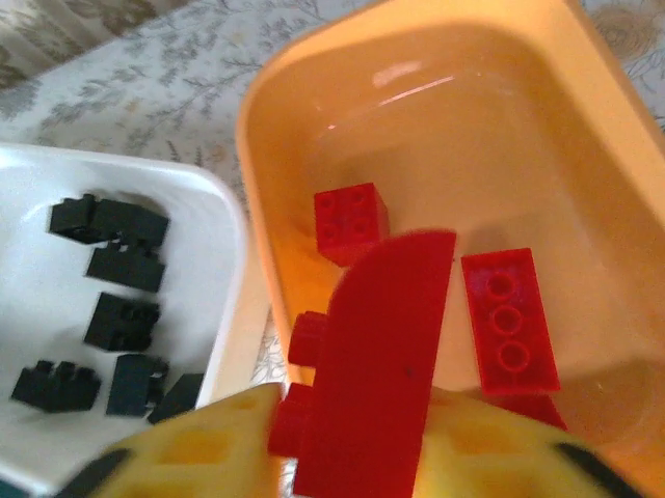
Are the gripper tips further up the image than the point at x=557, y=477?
yes

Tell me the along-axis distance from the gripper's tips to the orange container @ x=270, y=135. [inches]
6.0 inches

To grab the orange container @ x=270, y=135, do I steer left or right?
left

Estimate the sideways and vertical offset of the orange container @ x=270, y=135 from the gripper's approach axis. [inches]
left by 1.4 inches; up by 1.4 inches

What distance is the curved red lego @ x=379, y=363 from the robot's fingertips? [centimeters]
3.6 centimeters

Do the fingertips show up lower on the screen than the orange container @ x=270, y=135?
yes

